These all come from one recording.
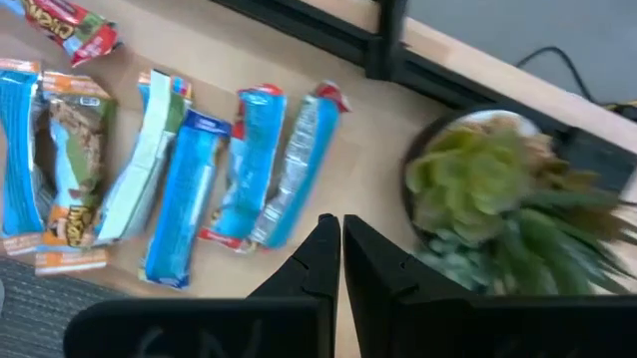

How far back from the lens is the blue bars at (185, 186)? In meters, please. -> 0.225 metres
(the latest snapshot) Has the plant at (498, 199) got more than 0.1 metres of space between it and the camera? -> yep
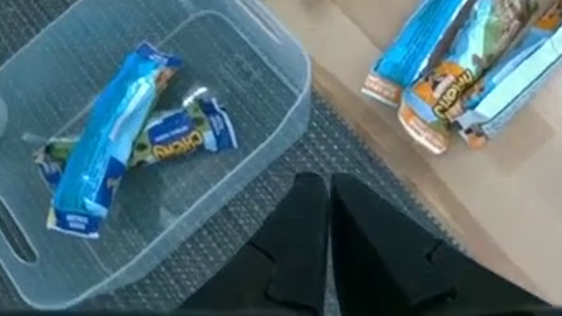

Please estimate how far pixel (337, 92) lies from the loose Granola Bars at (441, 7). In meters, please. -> 0.086 metres
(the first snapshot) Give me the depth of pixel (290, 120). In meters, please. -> 0.236 metres
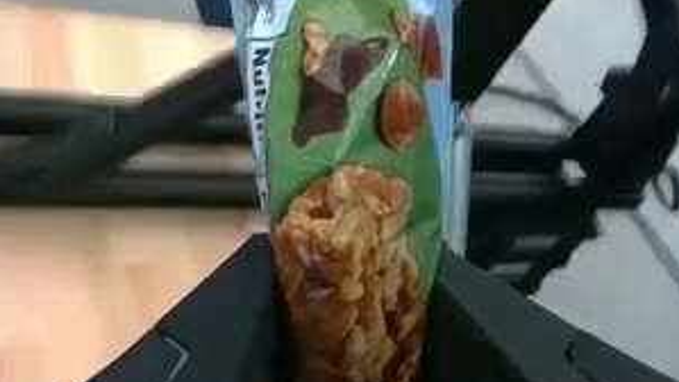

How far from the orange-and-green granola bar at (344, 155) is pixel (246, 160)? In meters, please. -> 0.407 metres
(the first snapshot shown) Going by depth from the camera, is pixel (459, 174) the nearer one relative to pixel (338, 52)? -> yep
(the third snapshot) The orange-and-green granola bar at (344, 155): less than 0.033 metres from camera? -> nope
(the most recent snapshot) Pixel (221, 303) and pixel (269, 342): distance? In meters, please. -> 0.008 metres
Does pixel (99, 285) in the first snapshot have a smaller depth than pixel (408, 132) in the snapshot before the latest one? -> yep
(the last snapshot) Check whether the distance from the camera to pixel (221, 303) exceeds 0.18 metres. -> nope
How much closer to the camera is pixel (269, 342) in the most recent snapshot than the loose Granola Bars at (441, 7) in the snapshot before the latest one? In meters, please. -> 0.243 metres
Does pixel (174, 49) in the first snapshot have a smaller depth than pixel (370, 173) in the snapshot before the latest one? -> yep
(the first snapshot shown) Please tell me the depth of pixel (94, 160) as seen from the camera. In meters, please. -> 0.219 metres
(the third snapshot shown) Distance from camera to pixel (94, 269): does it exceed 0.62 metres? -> nope
